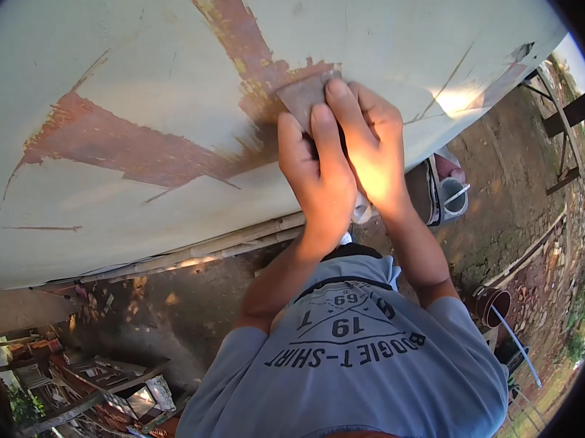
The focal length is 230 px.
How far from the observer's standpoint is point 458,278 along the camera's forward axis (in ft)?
4.85

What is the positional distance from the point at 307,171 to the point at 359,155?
0.156ft

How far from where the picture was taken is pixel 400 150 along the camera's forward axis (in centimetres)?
18.5

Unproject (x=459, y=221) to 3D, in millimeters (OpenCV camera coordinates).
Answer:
(1453, 31, 1553)

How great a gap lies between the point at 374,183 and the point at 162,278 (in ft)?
7.18

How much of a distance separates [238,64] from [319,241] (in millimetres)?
177

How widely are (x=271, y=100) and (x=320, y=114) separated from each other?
0.05 meters

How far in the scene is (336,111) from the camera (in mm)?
171

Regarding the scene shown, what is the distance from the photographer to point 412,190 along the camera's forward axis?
875 millimetres

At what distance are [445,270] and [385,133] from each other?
263 mm

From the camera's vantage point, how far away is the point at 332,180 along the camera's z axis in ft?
0.61

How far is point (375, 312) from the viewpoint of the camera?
33.1 centimetres

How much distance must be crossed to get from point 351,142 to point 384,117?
0.04 metres

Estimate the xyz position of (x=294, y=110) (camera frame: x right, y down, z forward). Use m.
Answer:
(0.003, -0.091, 0.174)

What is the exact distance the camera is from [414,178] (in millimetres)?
838

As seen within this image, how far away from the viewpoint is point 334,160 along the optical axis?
0.18 m

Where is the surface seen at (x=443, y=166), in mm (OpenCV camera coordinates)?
(870, -290, 1050)

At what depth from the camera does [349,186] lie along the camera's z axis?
190 mm
